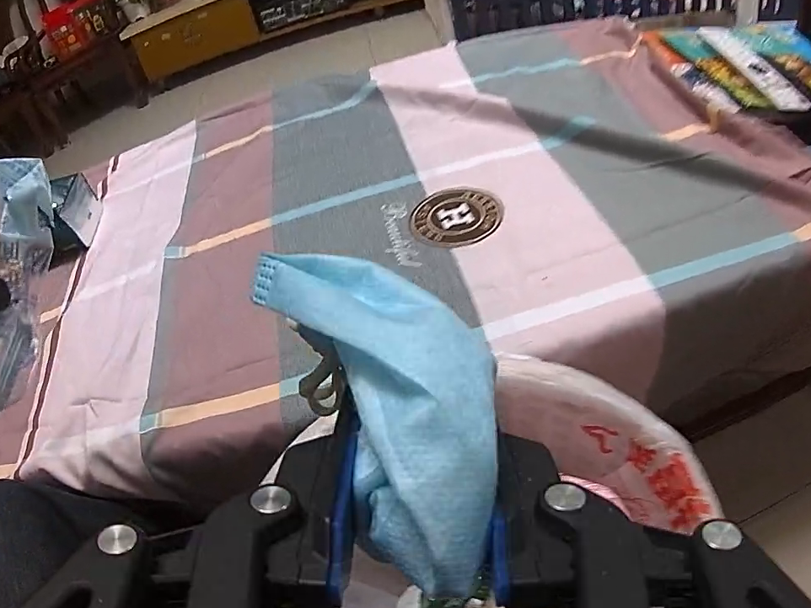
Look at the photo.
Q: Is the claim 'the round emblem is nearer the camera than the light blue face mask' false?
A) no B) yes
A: B
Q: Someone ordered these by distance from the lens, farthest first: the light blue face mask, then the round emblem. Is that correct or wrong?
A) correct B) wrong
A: B
